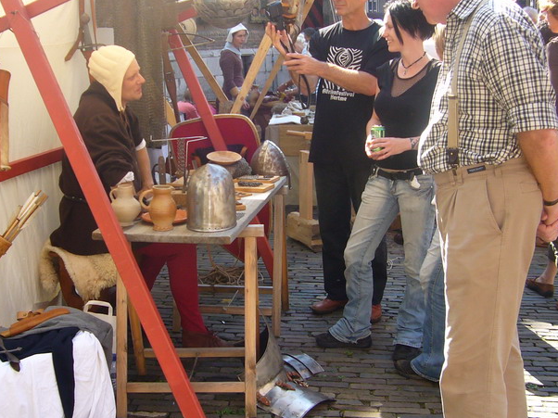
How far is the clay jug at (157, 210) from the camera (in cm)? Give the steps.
Edges: (159, 185), (159, 231)
Physical size ≈ 22.1 cm
Size in pixels = 231 − 185 = 46 px
Focal length ≈ 750 px
Distance from the camera = focal length × physical size ÷ size in pixels = 750 × 22.1 ÷ 46 = 360.3 cm
